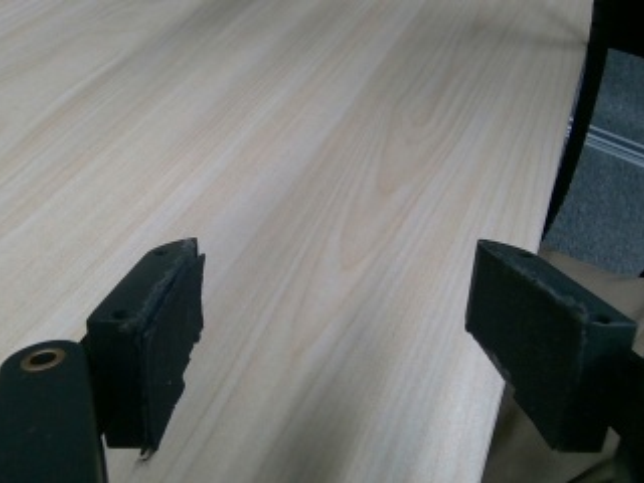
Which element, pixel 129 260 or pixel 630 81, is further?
pixel 630 81

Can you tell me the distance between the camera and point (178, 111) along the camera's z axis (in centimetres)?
20.9

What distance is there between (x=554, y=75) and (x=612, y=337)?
9.49 inches

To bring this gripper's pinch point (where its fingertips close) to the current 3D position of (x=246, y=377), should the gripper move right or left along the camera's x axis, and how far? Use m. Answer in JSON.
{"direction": "left", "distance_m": 0.029}

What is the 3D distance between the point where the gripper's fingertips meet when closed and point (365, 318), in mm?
54

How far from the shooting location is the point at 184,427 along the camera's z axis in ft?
0.438

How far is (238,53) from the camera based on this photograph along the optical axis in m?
0.240

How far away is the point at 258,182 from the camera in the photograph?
191 millimetres

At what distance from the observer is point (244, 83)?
0.743 ft

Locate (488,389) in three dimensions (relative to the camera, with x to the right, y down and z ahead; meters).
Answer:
(0.057, 0.051, 0.153)

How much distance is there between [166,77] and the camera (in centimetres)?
22.2

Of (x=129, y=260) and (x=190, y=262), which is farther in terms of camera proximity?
(x=129, y=260)

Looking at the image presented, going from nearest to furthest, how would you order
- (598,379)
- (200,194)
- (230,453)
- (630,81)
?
(598,379) < (230,453) < (200,194) < (630,81)

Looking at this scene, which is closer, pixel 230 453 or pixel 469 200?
pixel 230 453

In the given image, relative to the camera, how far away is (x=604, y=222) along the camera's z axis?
1074 mm

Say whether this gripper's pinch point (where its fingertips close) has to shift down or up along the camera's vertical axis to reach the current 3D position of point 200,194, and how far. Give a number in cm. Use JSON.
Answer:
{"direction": "up", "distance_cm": 2.8}

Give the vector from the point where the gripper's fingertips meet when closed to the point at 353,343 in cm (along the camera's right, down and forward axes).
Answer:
(0.8, 2.8, 4.2)

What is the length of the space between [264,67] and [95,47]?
92 mm

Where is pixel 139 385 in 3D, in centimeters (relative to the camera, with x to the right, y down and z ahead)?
(-2.9, 2.3, 6.7)

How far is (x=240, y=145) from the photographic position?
0.662ft

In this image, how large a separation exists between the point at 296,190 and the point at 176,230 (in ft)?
0.177

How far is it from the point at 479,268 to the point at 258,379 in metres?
0.083

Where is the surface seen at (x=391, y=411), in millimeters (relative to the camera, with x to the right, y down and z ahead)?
(23, 56, 144)

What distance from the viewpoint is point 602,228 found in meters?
1.063

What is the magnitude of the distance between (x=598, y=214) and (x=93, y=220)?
1.191 m

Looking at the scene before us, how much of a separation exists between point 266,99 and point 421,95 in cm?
8.3

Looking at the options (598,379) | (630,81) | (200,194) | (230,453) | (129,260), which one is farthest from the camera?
(630,81)
